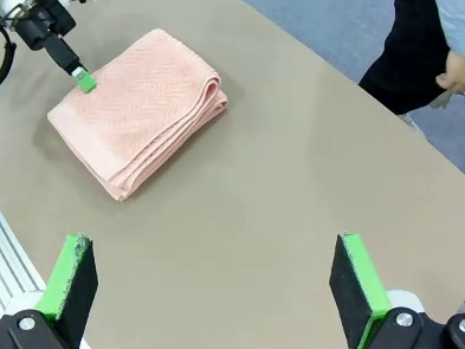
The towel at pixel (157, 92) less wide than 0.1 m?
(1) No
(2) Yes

1

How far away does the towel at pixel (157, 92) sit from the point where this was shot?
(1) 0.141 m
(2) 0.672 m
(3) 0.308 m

2

